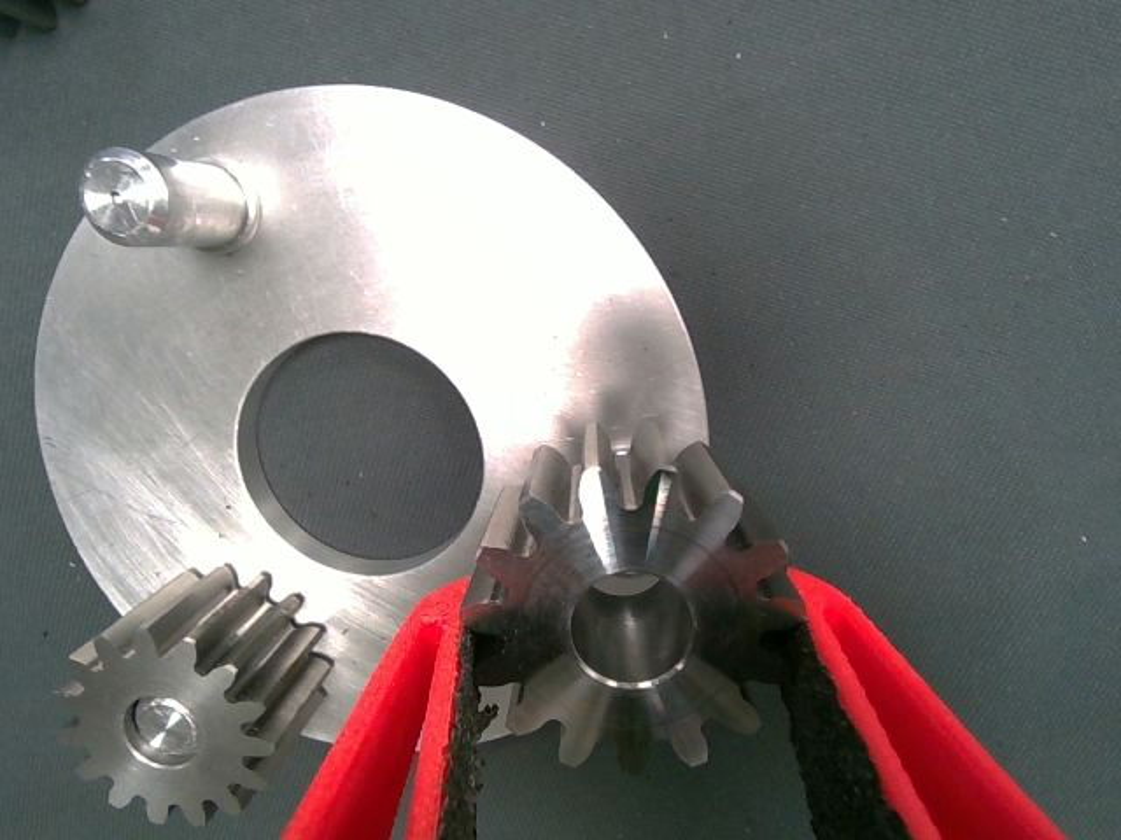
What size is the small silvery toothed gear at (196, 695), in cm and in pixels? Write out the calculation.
Actual span ~ 4.2 cm
Edges: (134, 610), (263, 786)
Span in the image = sqrt((263 - 134)**2 + (786 - 610)**2) = 218 px
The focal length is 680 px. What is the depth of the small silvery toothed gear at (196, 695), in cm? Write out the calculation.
Distance from the camera = focal length * actual span / span in the image = 680 * 4.2 / 218 = 13.1 cm
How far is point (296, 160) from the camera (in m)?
0.12
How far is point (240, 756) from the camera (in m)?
0.12
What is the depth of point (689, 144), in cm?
12.3
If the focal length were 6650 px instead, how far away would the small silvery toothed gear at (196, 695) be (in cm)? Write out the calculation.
Distance from the camera = focal length * actual span / span in the image = 6650 * 4.2 / 218 = 128.1 cm
